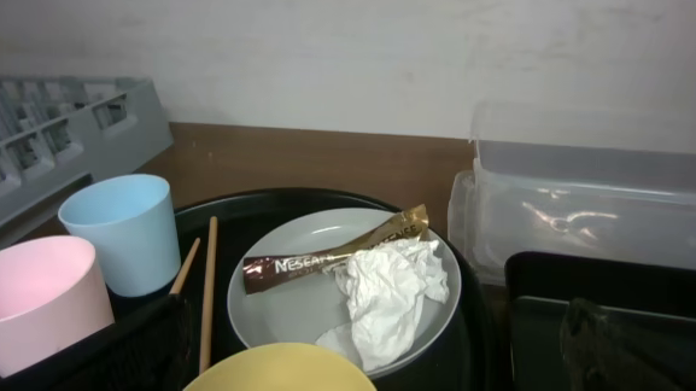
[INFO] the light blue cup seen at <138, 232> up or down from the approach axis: Down
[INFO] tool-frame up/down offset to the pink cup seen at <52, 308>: Down 0.090 m
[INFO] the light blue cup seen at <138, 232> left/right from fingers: Left 0.182 m
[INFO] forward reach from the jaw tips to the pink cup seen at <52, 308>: 0.094 m
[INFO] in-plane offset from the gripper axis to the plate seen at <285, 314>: Left 0.072 m / down 0.161 m
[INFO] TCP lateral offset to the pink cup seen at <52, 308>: Left 0.182 m
